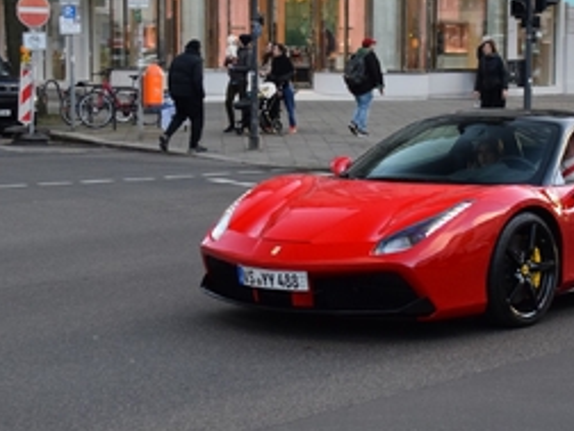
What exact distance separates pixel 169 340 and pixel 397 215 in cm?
146

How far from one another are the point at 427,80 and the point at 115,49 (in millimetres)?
9581

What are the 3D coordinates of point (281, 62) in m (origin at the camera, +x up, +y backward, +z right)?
(2.87, -25.54, -0.10)

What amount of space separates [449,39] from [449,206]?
28.0m

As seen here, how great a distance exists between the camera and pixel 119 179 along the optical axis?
57.5 ft

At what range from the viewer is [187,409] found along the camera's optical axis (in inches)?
246

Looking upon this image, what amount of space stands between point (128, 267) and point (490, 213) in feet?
11.6

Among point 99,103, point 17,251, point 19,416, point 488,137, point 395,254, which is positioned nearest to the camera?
point 19,416

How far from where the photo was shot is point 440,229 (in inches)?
296

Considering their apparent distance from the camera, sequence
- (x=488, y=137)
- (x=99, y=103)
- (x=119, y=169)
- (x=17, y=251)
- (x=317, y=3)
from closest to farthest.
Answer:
(x=488, y=137) < (x=17, y=251) < (x=119, y=169) < (x=99, y=103) < (x=317, y=3)

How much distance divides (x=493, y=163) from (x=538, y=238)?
661 mm

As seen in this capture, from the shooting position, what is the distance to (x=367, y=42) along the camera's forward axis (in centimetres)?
2441

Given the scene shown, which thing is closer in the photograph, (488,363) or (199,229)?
(488,363)

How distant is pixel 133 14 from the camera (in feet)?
120

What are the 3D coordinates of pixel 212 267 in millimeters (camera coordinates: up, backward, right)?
(-309, -8073, -436)

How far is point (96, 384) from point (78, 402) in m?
0.35

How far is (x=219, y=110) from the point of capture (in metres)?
31.6

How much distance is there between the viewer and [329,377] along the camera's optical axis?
6.81 meters

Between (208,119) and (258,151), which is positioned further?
(208,119)

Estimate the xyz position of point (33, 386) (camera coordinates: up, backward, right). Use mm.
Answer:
(-831, -6697, -1234)

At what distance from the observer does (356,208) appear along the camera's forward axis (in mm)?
7841

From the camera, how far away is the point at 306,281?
7503mm
